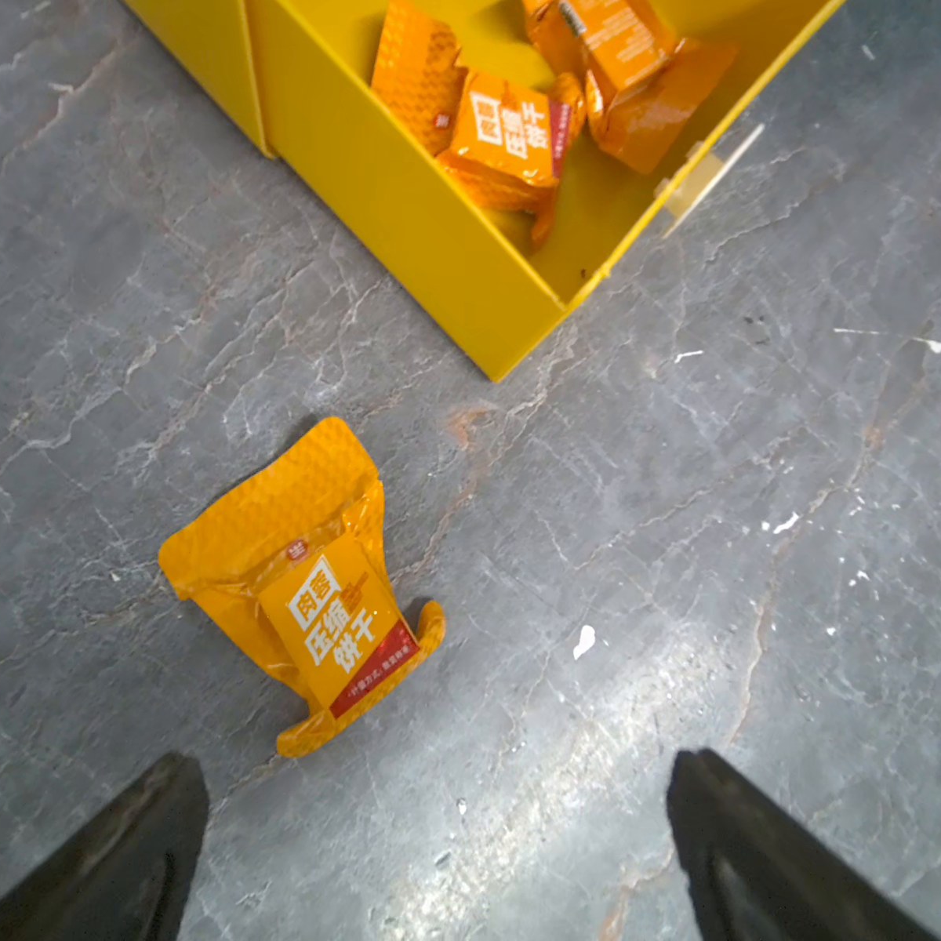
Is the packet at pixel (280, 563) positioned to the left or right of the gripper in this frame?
Left
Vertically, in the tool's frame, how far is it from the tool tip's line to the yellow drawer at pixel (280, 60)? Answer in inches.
Up by 4.7 inches
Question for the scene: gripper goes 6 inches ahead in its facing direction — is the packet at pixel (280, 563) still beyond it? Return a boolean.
False
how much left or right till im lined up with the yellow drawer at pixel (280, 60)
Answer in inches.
Left by 1.7 inches
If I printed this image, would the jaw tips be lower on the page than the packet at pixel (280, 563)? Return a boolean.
True
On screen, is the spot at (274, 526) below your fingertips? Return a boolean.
False
